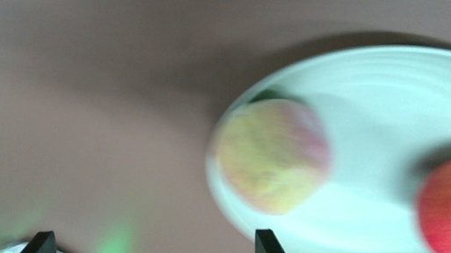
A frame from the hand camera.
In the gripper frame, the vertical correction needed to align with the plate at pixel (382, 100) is 6.1 cm up.
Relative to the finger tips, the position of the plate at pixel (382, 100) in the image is higher.
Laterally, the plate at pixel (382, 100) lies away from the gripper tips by 14.4 cm right.
